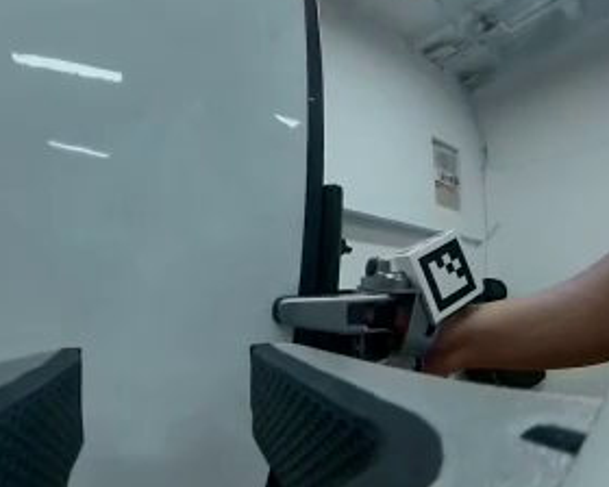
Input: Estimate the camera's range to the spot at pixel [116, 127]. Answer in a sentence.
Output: The spot at pixel [116, 127] lies at roughly 23 cm from the camera.
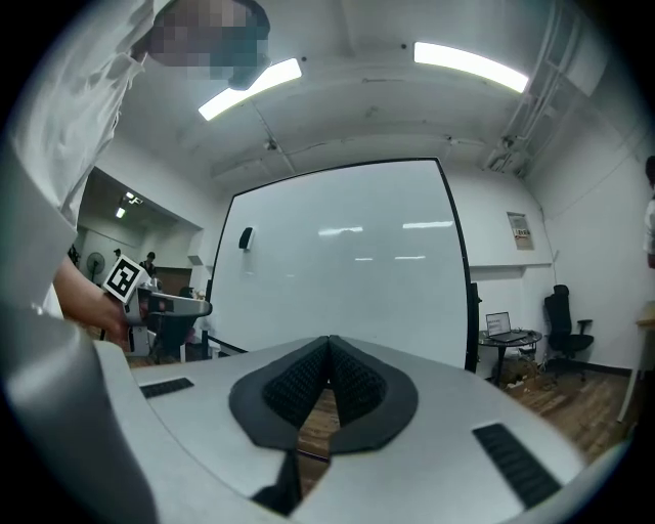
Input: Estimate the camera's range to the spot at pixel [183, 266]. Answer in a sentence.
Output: The spot at pixel [183, 266] lies at roughly 254 cm from the camera.
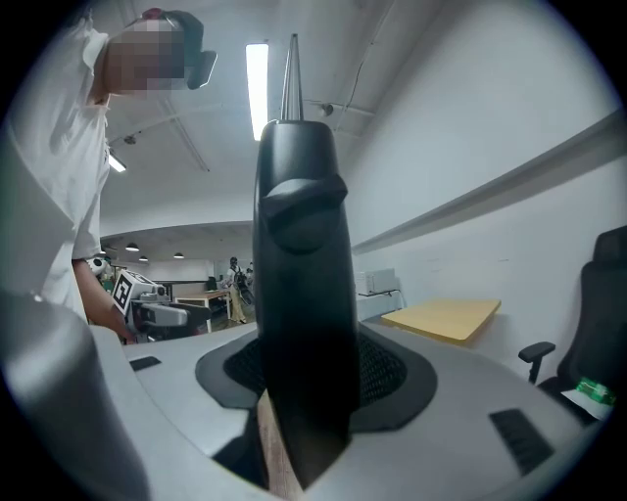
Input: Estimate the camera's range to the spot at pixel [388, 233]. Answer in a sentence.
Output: The spot at pixel [388, 233] lies at roughly 192 cm from the camera.
